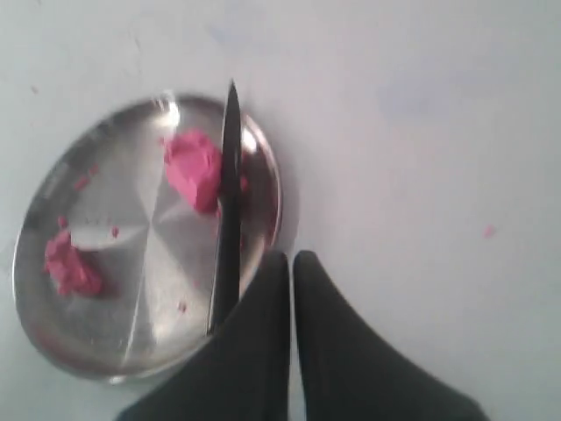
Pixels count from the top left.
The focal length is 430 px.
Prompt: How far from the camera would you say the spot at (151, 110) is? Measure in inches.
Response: 19.5 inches.

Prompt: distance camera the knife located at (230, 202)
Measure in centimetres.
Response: 40.6 centimetres.

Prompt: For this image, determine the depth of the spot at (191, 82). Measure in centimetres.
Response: 51.1 centimetres.

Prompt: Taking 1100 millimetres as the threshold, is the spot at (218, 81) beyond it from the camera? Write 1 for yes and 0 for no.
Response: 0

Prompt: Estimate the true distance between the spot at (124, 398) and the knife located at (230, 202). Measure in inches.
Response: 7.2 inches.

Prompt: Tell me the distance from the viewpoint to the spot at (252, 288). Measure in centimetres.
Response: 9.8 centimetres.

